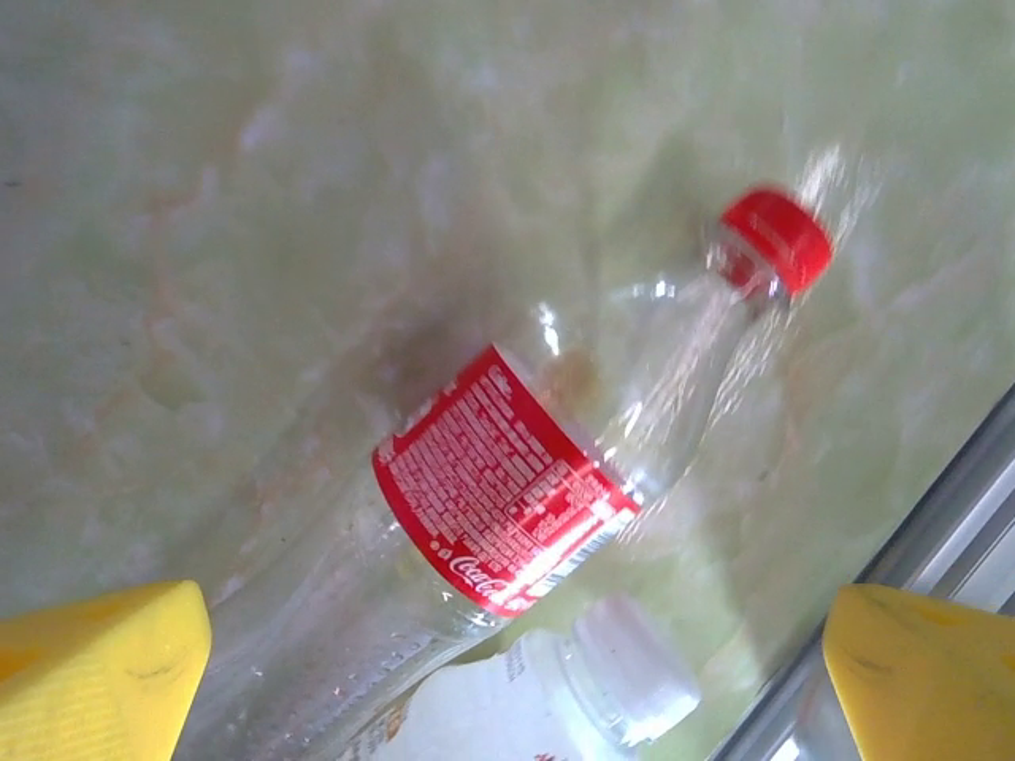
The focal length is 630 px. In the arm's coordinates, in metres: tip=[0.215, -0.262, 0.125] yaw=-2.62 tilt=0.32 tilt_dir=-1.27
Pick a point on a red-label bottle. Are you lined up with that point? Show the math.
Red-label bottle: at (505, 481)
Going straight down, the gripper lands at: (500, 463)
Error right in the picture ~ 0.001 m
Error up in the picture ~ -0.004 m
Picture right, in the arm's axes = (cos(yaw), sin(yaw)) = (cos(-2.62), sin(-2.62)) = (-0.867, -0.498)
Picture up, in the arm's axes = (-sin(yaw), cos(yaw)) = (0.498, -0.867)
Move = error right * picture right + error up * picture up = 0.001 * (-0.867, -0.498) + (-0.004) * (0.498, -0.867) = (-0.003, 0.003) m
Goal = tip + move = (0.215, -0.262) + (-0.003, 0.003) = (0.212, -0.259) m
Length of the move = sqrt((-0.003)**2 + 0.003**2) = 0.004 m
Lined up (within 0.02 m)? 0.004 < 0.02, so yes
